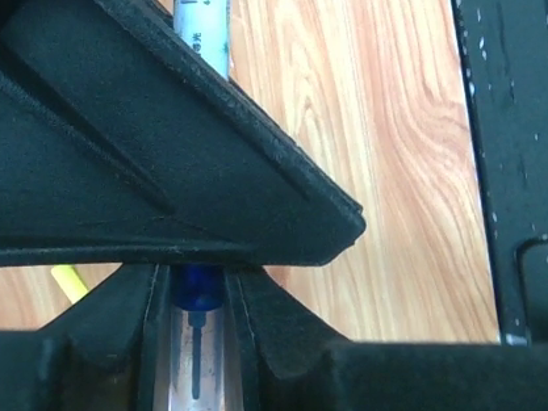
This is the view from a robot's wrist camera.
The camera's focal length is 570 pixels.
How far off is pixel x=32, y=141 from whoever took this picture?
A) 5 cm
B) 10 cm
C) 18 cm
B)
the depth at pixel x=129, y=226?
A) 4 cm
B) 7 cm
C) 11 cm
C)
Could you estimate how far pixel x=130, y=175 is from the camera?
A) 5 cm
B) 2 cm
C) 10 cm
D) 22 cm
C)
